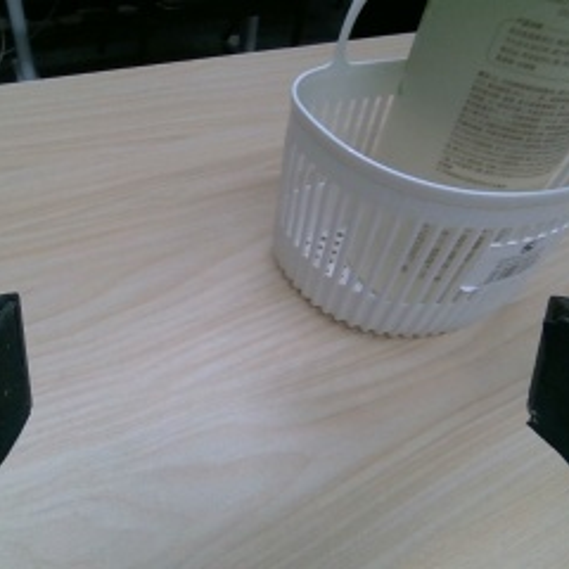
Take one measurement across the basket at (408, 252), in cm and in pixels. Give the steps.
Actual size ≈ 12.8 cm
Opposite edges: (288, 135), (553, 244)
Size in pixels = √((553 − 288)² + (244 − 135)²) = 287 px
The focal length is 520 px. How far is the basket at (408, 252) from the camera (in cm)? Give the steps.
Distance from the camera = focal length × actual size / size in pixels = 520 × 12.8 / 287 = 23.2 cm
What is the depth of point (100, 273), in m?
0.283
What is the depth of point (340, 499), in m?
0.212
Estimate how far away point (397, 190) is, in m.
0.201
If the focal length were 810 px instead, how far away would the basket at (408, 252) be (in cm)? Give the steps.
Distance from the camera = focal length × actual size / size in pixels = 810 × 12.8 / 287 = 36.1 cm
